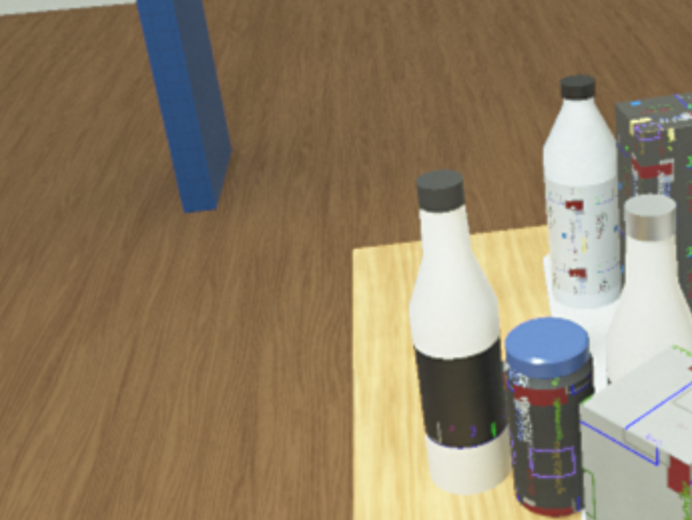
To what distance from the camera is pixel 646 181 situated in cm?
81.3

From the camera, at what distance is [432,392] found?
2.480 feet

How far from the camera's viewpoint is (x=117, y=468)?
2.081m

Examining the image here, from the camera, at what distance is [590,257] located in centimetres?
95.1

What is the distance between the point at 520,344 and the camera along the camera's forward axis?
70.6 centimetres

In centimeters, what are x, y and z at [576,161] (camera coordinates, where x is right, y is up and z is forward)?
(19.2, 8.2, 91.2)

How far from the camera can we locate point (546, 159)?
935mm

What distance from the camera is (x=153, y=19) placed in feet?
9.131

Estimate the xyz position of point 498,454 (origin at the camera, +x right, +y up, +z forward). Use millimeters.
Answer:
(107, -137, 779)

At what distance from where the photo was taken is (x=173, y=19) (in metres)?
2.782

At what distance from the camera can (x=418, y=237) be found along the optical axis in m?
2.713
